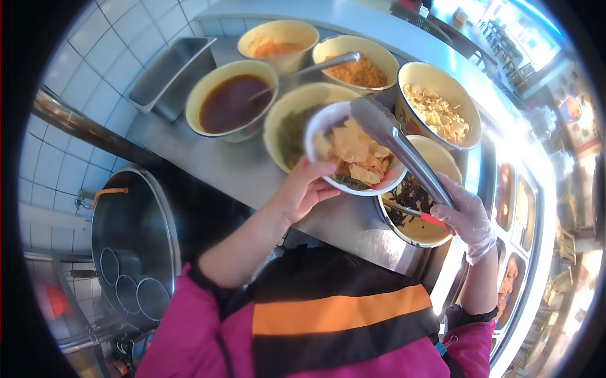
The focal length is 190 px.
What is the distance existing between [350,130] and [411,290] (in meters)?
0.250

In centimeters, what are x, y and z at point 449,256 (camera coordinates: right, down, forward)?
(47.3, 19.8, 53.4)

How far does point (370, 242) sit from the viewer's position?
456 millimetres

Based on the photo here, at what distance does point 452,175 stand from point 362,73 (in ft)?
1.215

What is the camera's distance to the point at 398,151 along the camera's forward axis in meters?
0.233

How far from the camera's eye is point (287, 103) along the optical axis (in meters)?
0.392

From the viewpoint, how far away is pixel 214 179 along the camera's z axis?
1.522 ft

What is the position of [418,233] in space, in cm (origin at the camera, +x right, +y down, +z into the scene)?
(26.2, 8.6, 43.6)

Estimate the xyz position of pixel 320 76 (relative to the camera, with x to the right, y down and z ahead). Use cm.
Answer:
(1.4, -29.7, 40.1)

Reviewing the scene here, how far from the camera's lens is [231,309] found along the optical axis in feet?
0.722

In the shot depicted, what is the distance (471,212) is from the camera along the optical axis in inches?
8.13

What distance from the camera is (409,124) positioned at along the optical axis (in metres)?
0.429

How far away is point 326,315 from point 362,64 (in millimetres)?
615

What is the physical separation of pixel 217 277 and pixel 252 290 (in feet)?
0.176

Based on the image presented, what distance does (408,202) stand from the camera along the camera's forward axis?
18.03 inches

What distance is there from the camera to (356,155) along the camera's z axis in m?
0.272

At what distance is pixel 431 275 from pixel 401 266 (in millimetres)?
88
